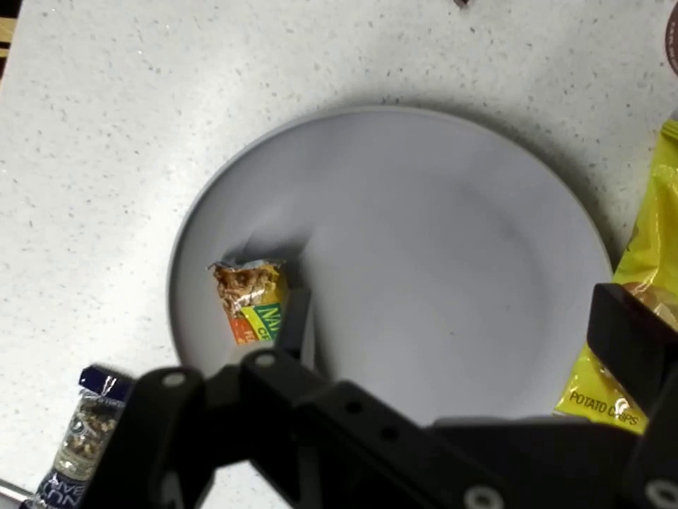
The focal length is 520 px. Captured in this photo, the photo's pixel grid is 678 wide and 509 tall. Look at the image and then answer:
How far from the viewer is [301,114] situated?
28.2 centimetres

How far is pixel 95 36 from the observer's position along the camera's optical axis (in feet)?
0.923

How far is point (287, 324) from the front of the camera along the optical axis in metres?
0.135

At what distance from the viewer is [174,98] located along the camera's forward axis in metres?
0.288

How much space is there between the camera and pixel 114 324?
352 millimetres

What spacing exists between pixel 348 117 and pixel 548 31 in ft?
0.351

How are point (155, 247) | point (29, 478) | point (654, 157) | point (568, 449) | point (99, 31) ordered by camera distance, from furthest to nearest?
point (29, 478) → point (155, 247) → point (99, 31) → point (654, 157) → point (568, 449)

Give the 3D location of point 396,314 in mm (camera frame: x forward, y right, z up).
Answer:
(317, 36, -37)

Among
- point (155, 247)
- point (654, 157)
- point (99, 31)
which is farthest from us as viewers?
point (155, 247)

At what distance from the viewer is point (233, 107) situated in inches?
11.25

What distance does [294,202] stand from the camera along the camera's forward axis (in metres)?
0.298

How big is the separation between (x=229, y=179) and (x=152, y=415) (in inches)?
8.17

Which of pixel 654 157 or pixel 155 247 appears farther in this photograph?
pixel 155 247

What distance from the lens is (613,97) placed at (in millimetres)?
257

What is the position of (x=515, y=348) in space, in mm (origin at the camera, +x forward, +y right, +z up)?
(314, 109, -57)

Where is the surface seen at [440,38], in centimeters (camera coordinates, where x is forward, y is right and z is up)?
(25.8, 5.1, 10.9)

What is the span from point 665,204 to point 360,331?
7.13 inches

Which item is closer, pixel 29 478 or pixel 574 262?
pixel 574 262

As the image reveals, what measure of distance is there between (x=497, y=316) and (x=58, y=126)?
0.923 ft

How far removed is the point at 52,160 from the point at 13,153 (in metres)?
0.025

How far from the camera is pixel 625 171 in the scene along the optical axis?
270 mm

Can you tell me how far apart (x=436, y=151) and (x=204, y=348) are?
192 mm

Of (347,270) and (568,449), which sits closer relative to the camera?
(568,449)
